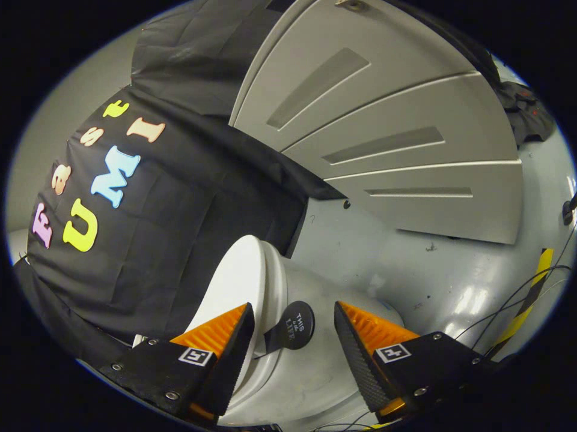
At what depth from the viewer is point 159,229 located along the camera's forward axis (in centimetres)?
92.1

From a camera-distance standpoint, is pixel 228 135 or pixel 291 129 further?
pixel 228 135

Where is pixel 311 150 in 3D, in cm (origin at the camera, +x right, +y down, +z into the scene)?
(3.9, -13.1, 32.3)

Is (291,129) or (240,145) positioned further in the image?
(240,145)

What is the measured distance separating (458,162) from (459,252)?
34.3 cm

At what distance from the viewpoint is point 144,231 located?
0.880 meters

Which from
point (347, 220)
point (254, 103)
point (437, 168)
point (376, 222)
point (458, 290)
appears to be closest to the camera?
point (437, 168)

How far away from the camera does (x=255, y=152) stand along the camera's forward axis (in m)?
1.123

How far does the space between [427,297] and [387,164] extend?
403 millimetres

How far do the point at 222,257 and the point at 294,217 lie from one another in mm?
533

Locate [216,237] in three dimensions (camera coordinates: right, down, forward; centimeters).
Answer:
(-40.6, 13.7, 104.4)

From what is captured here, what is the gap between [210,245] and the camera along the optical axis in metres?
1.022

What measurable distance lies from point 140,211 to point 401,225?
4.009 ft

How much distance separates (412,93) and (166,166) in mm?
1243

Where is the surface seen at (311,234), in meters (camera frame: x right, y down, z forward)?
(0.115, 0.108, 1.002)

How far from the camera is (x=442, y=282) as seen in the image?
35.2 cm

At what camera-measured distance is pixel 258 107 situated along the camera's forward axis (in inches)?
9.79

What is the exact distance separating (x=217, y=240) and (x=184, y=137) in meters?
0.778

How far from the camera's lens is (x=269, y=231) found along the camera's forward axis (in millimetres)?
1182

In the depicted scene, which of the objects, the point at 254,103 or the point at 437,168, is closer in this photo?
the point at 437,168

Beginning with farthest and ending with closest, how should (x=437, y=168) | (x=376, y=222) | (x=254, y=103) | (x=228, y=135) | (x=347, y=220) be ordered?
(x=228, y=135), (x=347, y=220), (x=376, y=222), (x=254, y=103), (x=437, y=168)

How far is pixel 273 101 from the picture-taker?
0.724ft

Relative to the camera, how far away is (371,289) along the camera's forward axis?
1.774 ft
